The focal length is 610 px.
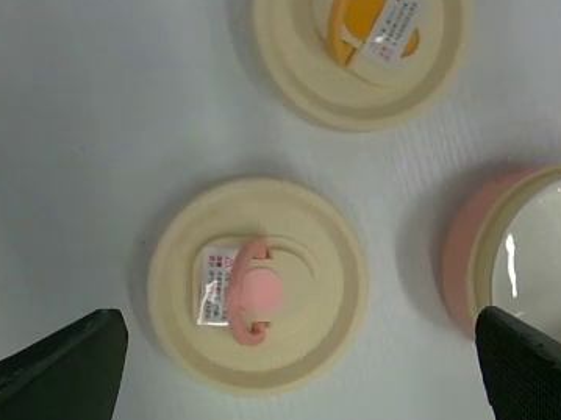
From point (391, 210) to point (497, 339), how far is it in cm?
21.2

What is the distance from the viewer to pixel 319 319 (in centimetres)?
32.6

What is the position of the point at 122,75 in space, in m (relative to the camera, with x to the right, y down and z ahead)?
(-0.078, -0.066, 0.307)

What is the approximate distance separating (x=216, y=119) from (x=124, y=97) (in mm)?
47

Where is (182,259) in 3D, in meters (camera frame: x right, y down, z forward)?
(-0.050, 0.025, 0.308)

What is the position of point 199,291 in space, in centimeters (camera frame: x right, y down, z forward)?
(-4.1, 4.1, 30.8)

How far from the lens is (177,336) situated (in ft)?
1.021

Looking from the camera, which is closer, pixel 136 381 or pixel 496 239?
pixel 496 239

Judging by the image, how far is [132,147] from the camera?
310mm

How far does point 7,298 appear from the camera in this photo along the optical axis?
305mm

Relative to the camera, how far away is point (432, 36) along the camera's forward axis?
0.325 m

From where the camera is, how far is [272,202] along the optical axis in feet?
1.034

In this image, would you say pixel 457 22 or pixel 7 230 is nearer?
pixel 7 230

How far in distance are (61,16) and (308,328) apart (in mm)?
199

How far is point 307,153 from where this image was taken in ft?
1.074

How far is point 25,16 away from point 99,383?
22.6 cm

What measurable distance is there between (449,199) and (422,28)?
0.094m

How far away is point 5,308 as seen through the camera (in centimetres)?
30.5

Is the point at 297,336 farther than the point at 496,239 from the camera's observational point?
Yes

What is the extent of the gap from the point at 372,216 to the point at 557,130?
0.401 feet

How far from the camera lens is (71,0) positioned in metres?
0.300
